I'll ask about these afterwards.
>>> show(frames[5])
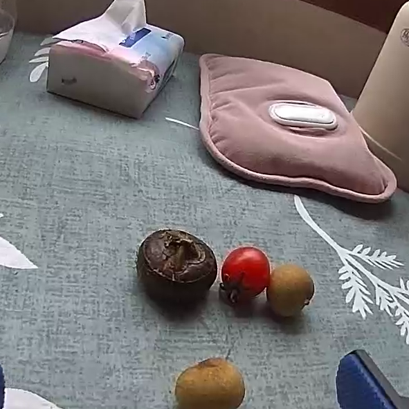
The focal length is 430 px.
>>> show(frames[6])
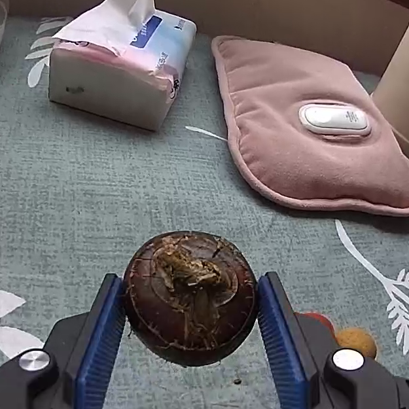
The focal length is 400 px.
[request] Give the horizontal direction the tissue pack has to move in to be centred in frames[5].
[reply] right
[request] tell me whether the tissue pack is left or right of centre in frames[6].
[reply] left
